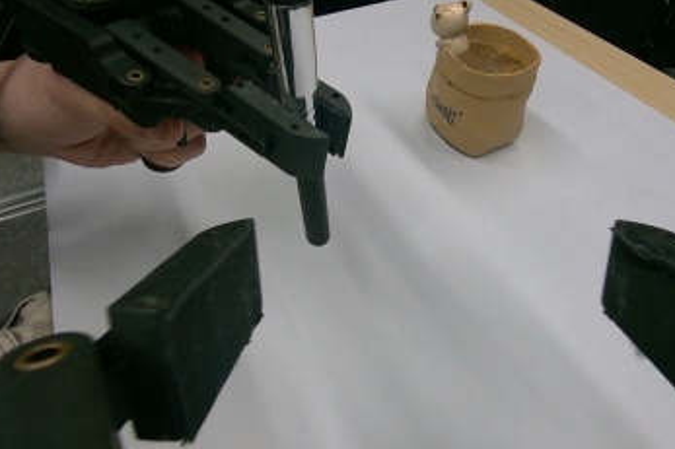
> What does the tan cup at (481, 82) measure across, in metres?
Approx. 0.075 m
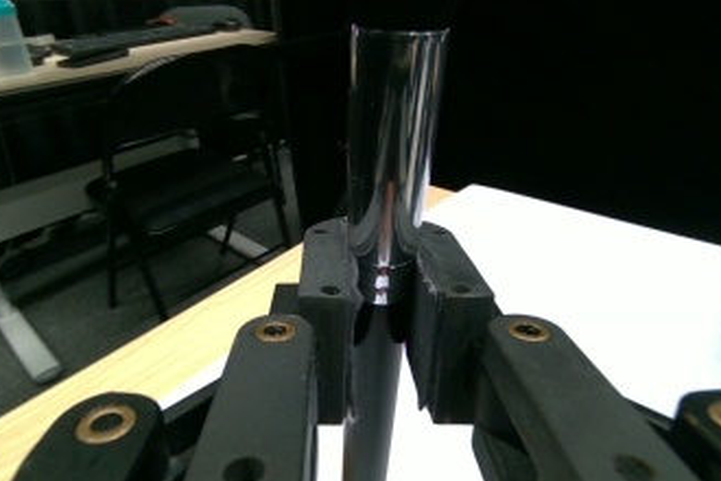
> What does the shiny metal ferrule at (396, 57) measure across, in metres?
Approx. 0.014 m
